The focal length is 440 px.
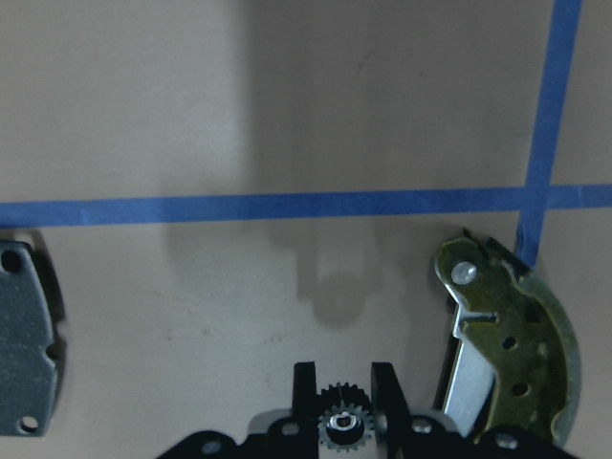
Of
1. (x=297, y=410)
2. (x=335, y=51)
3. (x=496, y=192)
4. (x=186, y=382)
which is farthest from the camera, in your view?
(x=186, y=382)

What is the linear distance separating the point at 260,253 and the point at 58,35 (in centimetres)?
9.9

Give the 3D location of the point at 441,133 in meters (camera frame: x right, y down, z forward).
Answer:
(0.048, -0.036, 0.162)

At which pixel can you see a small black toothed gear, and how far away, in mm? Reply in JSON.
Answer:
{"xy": [343, 422], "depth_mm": 158}

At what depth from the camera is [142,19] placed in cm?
14.0

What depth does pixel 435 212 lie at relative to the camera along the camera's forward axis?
173mm

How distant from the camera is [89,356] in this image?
18.4 cm

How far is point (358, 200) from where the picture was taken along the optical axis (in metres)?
0.169

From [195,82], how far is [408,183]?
84 millimetres

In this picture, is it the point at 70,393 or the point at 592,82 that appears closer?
the point at 592,82

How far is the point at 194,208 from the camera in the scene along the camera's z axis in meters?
0.164

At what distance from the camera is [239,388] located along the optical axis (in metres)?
0.197

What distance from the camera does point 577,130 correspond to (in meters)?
0.166

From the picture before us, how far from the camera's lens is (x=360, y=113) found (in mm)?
157

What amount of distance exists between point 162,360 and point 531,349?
153mm

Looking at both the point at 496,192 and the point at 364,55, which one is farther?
the point at 496,192

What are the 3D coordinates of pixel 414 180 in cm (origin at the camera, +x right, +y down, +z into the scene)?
(4.0, -1.9, 16.8)
